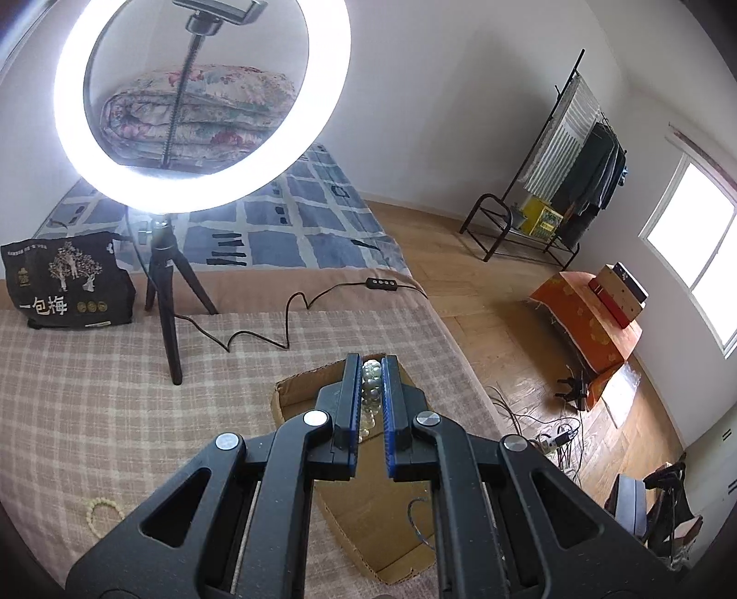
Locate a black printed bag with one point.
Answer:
(64, 285)

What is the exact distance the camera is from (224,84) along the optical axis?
2.038 feet

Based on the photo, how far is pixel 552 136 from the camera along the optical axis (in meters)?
1.322

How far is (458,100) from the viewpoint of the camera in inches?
55.35

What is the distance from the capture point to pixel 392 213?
175.6 cm

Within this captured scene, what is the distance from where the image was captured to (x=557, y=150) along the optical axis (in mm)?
1417

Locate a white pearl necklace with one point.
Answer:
(370,391)

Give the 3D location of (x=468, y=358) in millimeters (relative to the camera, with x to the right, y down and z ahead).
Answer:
(381, 259, 1027)

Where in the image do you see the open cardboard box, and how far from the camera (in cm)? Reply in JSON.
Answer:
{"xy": [295, 396], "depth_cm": 32.3}

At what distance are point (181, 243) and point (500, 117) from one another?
2.013m

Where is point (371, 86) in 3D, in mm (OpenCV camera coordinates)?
(13, -1077, 1223)

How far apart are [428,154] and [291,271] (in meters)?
1.500

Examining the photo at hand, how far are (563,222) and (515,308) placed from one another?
1.168m

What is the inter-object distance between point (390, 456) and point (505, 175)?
2.408 m

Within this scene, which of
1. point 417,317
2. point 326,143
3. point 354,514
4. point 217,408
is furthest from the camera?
point 326,143

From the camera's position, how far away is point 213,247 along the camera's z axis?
1.673 ft

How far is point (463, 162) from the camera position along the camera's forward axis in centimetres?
177.7

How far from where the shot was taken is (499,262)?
6.139ft

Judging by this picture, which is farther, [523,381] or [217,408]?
[523,381]

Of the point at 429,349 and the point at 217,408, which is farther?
the point at 429,349
